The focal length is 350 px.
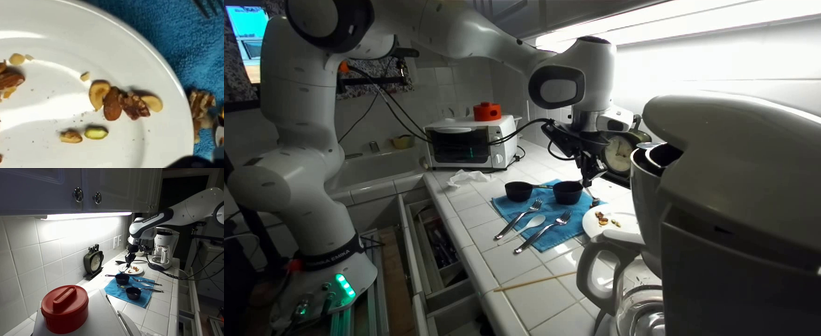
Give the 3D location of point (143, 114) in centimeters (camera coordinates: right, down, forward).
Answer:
(2.1, 2.1, 23.2)

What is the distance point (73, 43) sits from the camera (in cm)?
21.9

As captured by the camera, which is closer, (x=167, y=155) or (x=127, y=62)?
(x=127, y=62)

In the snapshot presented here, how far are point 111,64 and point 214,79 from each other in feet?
0.247

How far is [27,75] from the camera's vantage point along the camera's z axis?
0.234m

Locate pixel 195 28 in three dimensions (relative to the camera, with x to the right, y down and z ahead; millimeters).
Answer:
(56, -38, 229)

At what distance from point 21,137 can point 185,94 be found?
4.59 inches

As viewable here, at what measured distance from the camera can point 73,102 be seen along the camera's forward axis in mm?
241

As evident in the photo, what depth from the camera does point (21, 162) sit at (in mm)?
260

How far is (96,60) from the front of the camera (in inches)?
8.82

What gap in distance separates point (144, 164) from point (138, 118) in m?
0.040

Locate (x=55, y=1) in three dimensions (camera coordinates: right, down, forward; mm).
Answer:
(-30, -46, 206)

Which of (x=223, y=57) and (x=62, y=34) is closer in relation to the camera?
(x=62, y=34)

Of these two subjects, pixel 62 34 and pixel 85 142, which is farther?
pixel 85 142

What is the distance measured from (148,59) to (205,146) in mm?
94

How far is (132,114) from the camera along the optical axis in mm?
234

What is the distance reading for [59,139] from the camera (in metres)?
0.251

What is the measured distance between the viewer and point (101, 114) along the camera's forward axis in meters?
0.244

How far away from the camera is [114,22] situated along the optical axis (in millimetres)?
209
